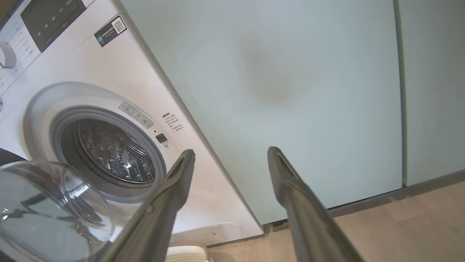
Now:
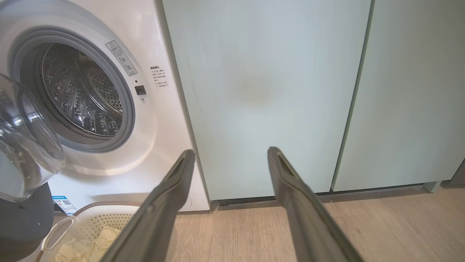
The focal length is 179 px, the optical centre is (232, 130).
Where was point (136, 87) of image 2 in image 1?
[156, 136]
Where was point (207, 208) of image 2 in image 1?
[261, 232]
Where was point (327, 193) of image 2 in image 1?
[401, 189]
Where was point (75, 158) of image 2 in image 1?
[128, 209]
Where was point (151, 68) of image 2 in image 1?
[163, 116]
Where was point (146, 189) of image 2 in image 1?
[197, 225]
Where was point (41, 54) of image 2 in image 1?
[75, 130]
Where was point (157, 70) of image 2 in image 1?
[169, 116]
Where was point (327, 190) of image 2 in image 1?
[399, 186]
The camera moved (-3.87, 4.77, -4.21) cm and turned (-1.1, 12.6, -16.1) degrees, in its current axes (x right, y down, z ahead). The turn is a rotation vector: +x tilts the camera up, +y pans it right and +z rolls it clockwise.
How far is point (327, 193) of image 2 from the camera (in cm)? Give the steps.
Match in image 1: (401, 189)
Lens distortion: too large to triangulate
Depth by eye ≈ 61.9 cm
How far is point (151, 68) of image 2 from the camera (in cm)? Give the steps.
Match in image 1: (163, 116)
Lens distortion: small
Without the rotation = (163, 116) rotated by (1.1, -12.6, 16.1) degrees = (121, 84)
Disparity in x = 121 - 151 = -30 px
Pixels from centre = 121 - 232 = -111 px
Depth = (focal length · move right - pixels from centre · move ahead) / disparity = (179 · (-3.87) - (-111) · (-4.21)) / (-30) = (-692.73 - 467.31) / (-30) = -1160.04 / (-30) = 38.7 cm
